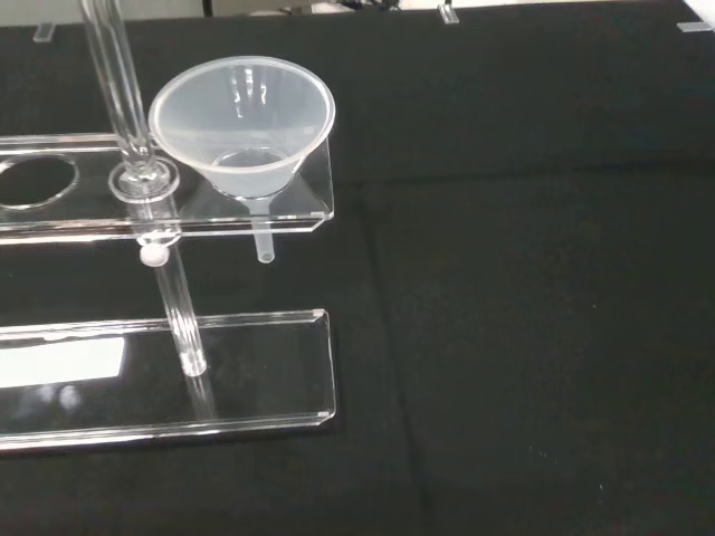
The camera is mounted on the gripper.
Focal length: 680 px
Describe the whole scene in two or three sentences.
A clear two-level acrylic stand comes in from the left, with a transparent post, a small white knob and a translucent funnel in its upper shelf. It sits on black fabric that has visible creases and is held by bits of tape along the far edge. The right side of the surface is mostly bare.
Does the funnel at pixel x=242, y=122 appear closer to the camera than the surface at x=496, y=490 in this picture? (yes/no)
yes
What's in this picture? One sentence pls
A clear acrylic rack with a translucent plastic funnel sitting in it, on a black cloth-covered surface.
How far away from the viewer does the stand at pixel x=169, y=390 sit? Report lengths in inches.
19.0 in
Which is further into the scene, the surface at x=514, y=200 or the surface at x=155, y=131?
the surface at x=514, y=200
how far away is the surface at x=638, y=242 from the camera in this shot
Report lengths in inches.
23.7 in
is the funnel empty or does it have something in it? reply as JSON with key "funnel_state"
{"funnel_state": "empty"}
